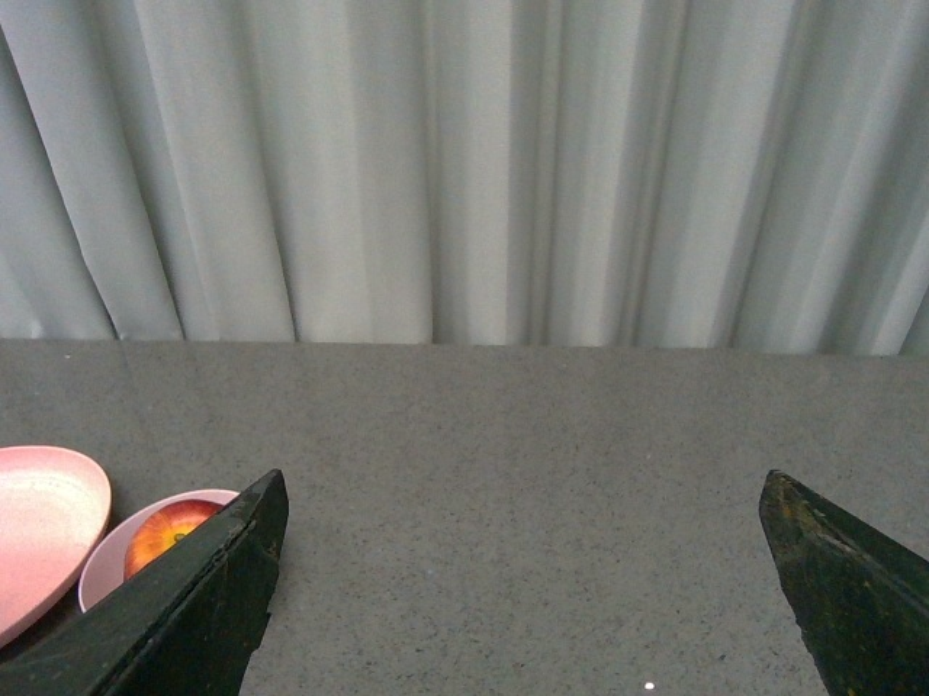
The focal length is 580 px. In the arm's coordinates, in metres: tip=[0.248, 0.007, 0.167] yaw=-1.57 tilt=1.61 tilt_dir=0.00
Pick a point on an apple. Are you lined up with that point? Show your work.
Apple: at (179, 518)
Spot straight below the gripper: below the image
Offset right in the image: about -0.208 m
Offset up in the image: about 0.215 m
Image right, in the arm's axes = (cos(yaw), sin(yaw)) = (cos(-1.57), sin(-1.57)) = (0.001, -1.000)
Image up, in the arm's axes = (-sin(yaw), cos(yaw)) = (1.000, 0.001)
Move = offset right * image right + offset up * image up = -0.208 * (0.001, -1.000) + 0.215 * (1.000, 0.001) = (0.215, 0.208) m
Goal = tip + move = (0.248, 0.007) + (0.215, 0.208) = (0.463, 0.215) m
Distance to move = sqrt(0.215^2 + 0.208^2) = 0.299 m
Lined up (within 0.02 m)? 0.299 >= 0.02, so no
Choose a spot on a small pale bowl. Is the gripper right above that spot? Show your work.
Small pale bowl: at (102, 576)
Spot straight below the gripper: below the image
Offset right in the image: about -0.260 m
Offset up in the image: about 0.194 m
Image right, in the arm's axes = (cos(yaw), sin(yaw)) = (cos(-1.57), sin(-1.57)) = (0.001, -1.000)
Image up, in the arm's axes = (-sin(yaw), cos(yaw)) = (1.000, 0.001)
Move = offset right * image right + offset up * image up = -0.260 * (0.001, -1.000) + 0.194 * (1.000, 0.001) = (0.194, 0.260) m
Goal = tip + move = (0.248, 0.007) + (0.194, 0.260) = (0.442, 0.267) m
Distance to move = sqrt(0.194^2 + 0.260^2) = 0.324 m
Lined up (within 0.02 m)? 0.324 >= 0.02, so no
